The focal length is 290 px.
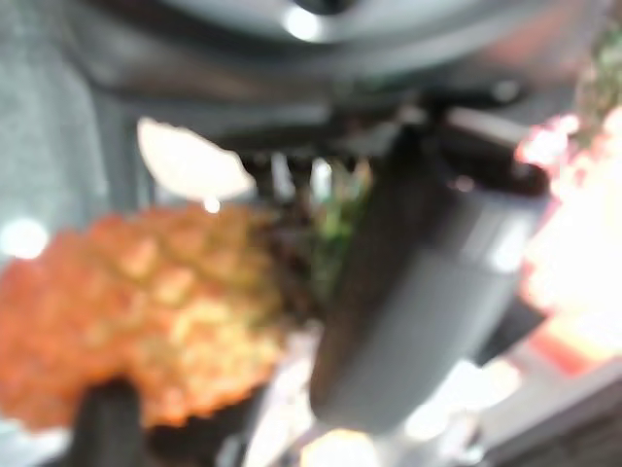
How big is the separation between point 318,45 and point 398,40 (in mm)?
11

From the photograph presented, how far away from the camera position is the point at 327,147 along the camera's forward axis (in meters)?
0.070

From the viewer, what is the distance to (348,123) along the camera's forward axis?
5.9 cm

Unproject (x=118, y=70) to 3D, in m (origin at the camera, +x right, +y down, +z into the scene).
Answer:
(-0.030, -0.025, 0.043)

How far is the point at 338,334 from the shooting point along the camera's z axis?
7.8 cm

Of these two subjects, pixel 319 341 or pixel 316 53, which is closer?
pixel 316 53

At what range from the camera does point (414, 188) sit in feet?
0.175

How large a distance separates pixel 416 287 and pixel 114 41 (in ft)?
0.199

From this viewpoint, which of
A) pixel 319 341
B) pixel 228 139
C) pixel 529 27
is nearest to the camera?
pixel 529 27

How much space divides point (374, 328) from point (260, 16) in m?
0.060

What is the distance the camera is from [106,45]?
40 mm

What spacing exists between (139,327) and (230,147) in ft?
0.294

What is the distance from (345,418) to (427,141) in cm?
8.0

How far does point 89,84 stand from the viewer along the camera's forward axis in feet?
0.159

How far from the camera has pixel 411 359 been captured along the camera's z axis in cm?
6.7

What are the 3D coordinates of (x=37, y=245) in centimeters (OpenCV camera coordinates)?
(-28.8, 0.1, 29.2)

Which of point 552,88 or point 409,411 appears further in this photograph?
point 409,411

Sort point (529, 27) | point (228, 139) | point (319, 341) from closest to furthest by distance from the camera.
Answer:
point (529, 27)
point (228, 139)
point (319, 341)

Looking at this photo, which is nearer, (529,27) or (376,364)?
(529,27)

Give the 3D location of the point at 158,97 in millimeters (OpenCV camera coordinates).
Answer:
(-28, -24, 49)

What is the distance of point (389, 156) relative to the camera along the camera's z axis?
6.1 centimetres

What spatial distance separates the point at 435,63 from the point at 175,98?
0.042 m

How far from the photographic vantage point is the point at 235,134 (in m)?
0.064
